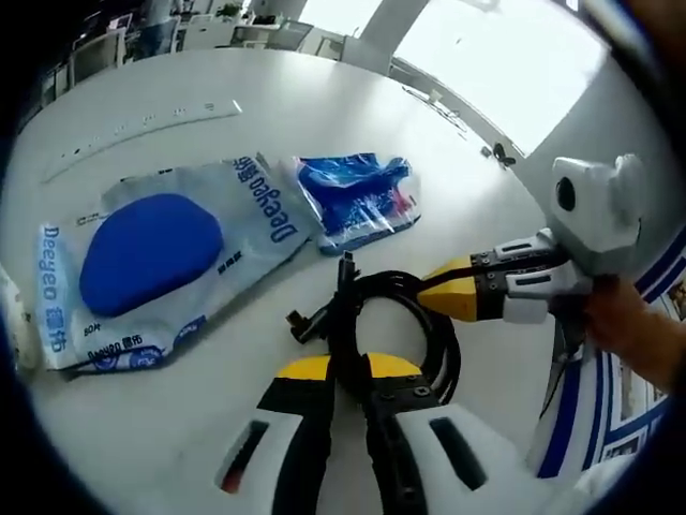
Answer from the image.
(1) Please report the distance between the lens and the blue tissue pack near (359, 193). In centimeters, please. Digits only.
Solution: 18.9
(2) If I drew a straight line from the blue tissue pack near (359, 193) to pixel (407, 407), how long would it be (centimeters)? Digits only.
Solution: 16.5
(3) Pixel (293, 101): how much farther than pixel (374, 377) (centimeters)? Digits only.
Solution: 20.6
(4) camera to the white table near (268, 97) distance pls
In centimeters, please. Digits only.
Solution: 27.1
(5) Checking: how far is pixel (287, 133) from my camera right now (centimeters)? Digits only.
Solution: 23.1
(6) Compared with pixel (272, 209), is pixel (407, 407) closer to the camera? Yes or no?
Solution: yes
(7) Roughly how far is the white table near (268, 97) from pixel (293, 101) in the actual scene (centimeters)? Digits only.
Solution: 4.1
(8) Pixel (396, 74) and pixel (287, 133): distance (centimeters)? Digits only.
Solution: 212.6
